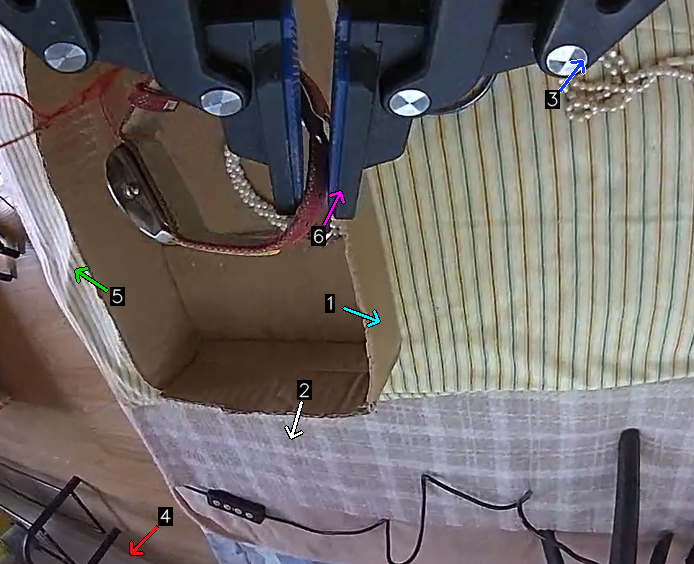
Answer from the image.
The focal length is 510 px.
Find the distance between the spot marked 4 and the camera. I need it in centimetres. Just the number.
176.3
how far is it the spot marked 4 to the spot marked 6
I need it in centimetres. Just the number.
221.0
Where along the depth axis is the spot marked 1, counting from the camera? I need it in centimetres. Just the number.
25.6
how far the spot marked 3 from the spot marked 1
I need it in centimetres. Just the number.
19.7
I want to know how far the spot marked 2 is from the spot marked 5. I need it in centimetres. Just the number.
23.6
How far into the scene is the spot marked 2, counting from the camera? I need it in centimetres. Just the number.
40.8
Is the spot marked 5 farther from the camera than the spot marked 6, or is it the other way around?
spot marked 5
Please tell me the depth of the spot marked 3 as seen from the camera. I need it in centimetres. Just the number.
6.8
